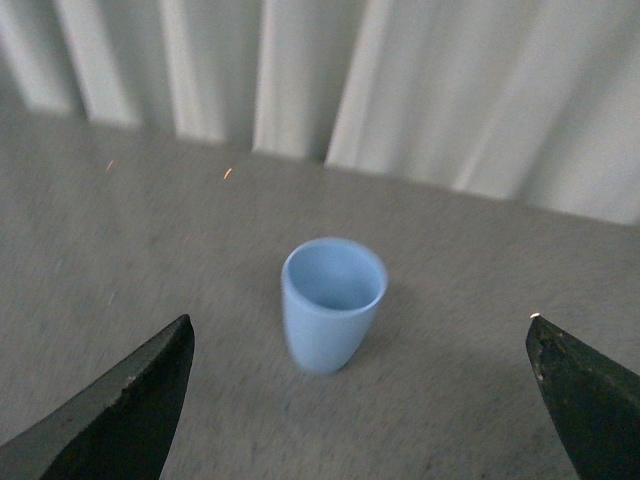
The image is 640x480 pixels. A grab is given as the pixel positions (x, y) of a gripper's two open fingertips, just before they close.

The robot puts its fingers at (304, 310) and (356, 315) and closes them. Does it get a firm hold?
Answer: No

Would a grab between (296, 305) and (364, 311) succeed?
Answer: No

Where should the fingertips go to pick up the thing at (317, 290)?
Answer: [[275, 289], [386, 308]]

